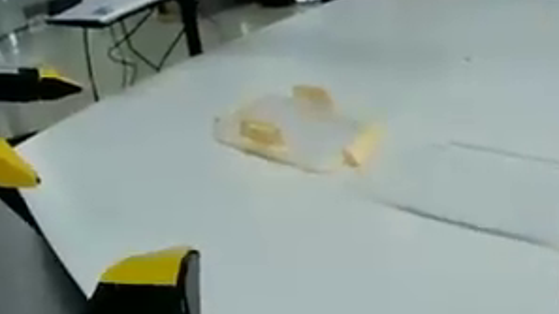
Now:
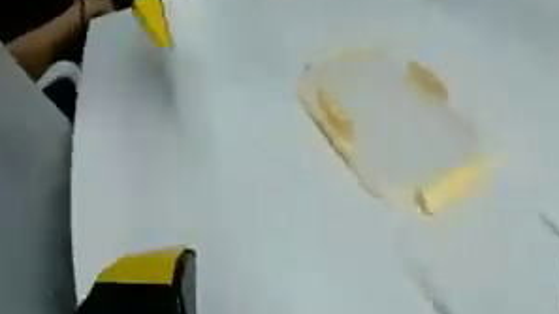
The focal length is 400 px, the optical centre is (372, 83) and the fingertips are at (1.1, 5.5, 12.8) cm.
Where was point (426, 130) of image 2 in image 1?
[326, 127]
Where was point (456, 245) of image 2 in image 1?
[388, 174]
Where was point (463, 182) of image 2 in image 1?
[370, 142]
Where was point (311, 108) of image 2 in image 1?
[234, 141]
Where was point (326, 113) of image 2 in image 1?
[252, 136]
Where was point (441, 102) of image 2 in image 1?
[327, 110]
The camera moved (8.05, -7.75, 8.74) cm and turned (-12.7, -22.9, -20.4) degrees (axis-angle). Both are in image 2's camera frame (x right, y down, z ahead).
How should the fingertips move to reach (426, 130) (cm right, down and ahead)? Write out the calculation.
In image 1: (326, 127)
Lens distortion: small
With the camera's turn undone = (326, 127) rotated by (12.7, 22.9, 20.4) degrees = (490, 49)
Disparity in y = 49 - 130 = -81 px
Pixels from centre = 49 - 83 = -34 px
Depth = (focal length * move down - pixels from centre * move ahead) / disparity = (400 * (-7.75) - (-34) * 8.74) / (-81) = (-3100 - (-297.16)) / (-81) = -2802.84 / (-81) = 34.6 cm
Right of the camera = (x - centre x) * depth / focal length = (426 - 372) * 34.6 / 400 = 4.7 cm
Down from the camera = (y - centre y) * depth / focal length = (130 - 83) * 34.6 / 400 = 4.1 cm
Offset = (right, down, depth) - fingertips = (4.7, 4.1, 34.6) - (1.1, 5.5, 12.8) = (3.6, -1.4, 21.8) cm
Between the fingers? no
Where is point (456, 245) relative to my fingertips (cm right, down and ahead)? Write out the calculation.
In image 1: (388, 174)
Lens distortion: too large to triangulate
Depth by eye ≈ 24.8 cm
Right of the camera ≈ 5.6 cm
Down from the camera ≈ 10.9 cm
Offset = (right, down, depth) - fingertips = (5.6, 10.9, 24.8) - (1.1, 5.5, 12.8) = (4.5, 5.4, 12.0) cm
Between the fingers? no
